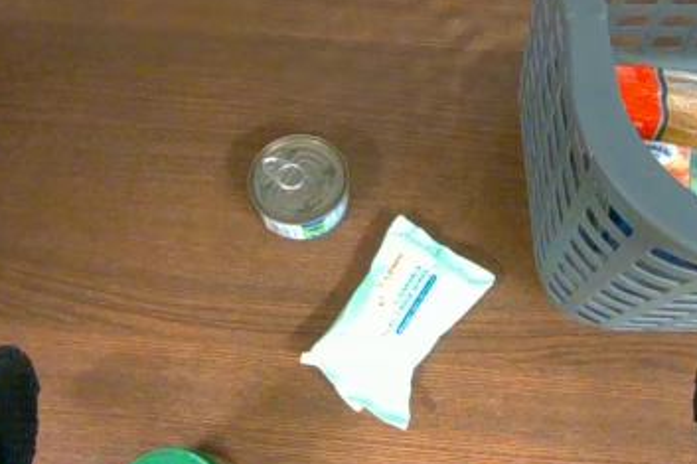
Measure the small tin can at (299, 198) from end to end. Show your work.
True size ≈ 8.0 cm
Edge pixels: (299, 135), (299, 239)
Size in pixels = 239 - 135 = 104 px
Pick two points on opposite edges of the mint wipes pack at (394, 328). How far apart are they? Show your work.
True size ≈ 12.5 cm
Edge pixels: (347, 402), (445, 249)
Size in pixels = sqrt((445 - 347)^2 + (402 - 249)^2) = 182 px
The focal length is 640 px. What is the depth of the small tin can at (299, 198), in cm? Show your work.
Distance from the camera = focal length * true size / size in pixels = 640 * 8.0 / 104 = 49.2 cm
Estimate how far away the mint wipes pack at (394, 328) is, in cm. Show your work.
Distance from the camera = focal length * true size / size in pixels = 640 * 12.5 / 182 = 44.0 cm
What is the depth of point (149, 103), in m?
0.551
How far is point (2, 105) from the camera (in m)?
0.547
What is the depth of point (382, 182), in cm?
51.9
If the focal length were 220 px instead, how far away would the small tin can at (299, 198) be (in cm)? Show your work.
Distance from the camera = focal length * true size / size in pixels = 220 * 8.0 / 104 = 16.9 cm
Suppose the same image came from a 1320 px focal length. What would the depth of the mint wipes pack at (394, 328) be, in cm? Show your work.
Distance from the camera = focal length * true size / size in pixels = 1320 * 12.5 / 182 = 90.7 cm
